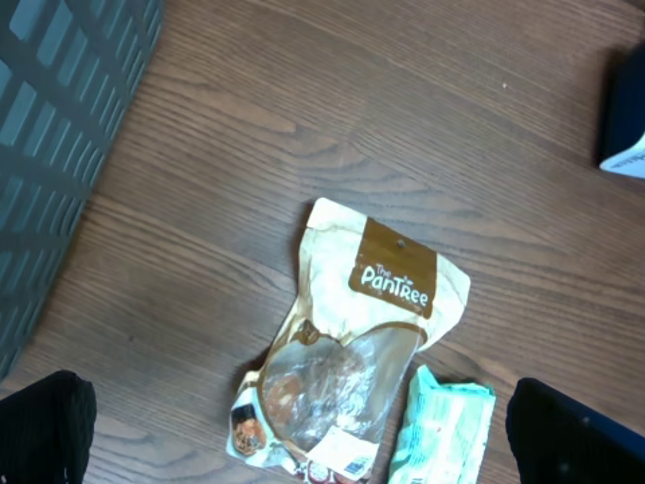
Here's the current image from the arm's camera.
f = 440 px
Would the surface at <234, 73> be farther from the viewpoint than the surface at <69, 401>? (Y/N)
Y

Estimate the distance between the camera and the surface at <566, 461>. Tell me briefly.
Around 8.0 centimeters.

Is the surface at <475, 335> nearer than 20 centimeters to the camera or not? (Y/N)
N

From this vantage point, how far off is the surface at <59, 238>? Tell me briefly.
Depth: 29.5 centimeters.

What's the distance between the surface at <69, 401> and the surface at <566, 461>? Tell me briefly.
Just about 9.6 centimeters.

Can you estimate how far the surface at <59, 238> is from the surface at <604, 129>? Tell me briefly.
Approximately 48.7 centimeters.

Find the real distance, not the image one, between the surface at <475, 335> and the surface at <612, 152>. Tell me briefly.
Somewhere around 21.1 centimeters.

For this image, determine the depth of the surface at <612, 152>. Tell me briefly.
Somewhere near 41.3 centimeters.

